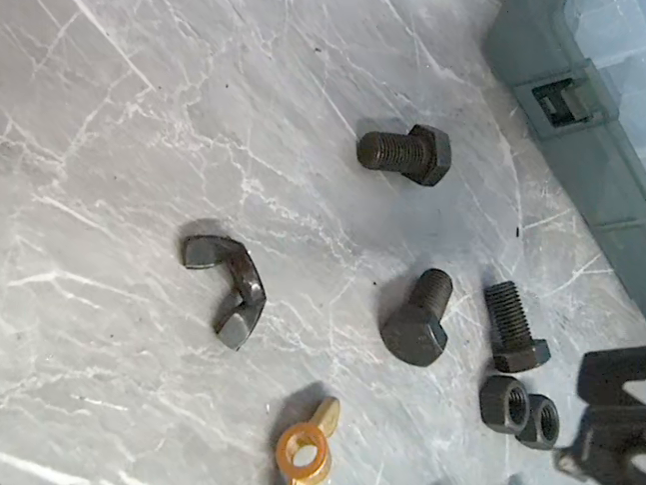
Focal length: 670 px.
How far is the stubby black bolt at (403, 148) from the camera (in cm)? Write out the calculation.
True span: about 4.2 cm
Opposite edges: (362, 136), (449, 163)
Apparent span = sqrt((449 - 362)^2 + (163 - 136)^2) = 91 px
Depth = focal length * true span / apparent span = 670 * 4.2 / 91 = 30.9 cm
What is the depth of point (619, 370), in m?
0.23
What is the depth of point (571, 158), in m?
0.41
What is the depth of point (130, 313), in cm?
21.1
